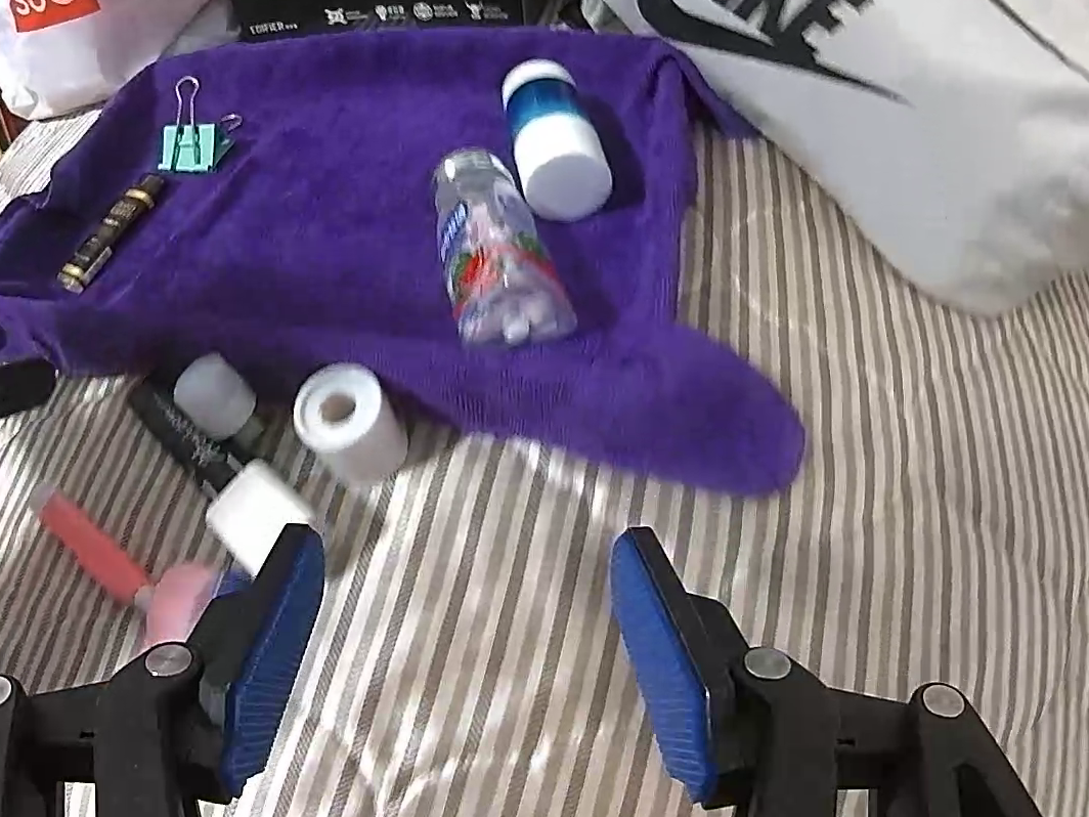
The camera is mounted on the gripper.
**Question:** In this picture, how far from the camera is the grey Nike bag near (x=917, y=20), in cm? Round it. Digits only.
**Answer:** 15

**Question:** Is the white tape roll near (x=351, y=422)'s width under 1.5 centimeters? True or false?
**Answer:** False

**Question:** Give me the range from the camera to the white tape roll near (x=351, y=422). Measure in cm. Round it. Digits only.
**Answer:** 18

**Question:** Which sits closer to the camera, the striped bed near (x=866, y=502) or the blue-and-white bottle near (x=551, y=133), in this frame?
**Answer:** striped bed

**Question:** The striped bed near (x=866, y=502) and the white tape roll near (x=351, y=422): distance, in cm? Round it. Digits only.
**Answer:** 17

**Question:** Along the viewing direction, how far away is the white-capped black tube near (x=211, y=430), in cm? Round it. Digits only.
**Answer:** 20

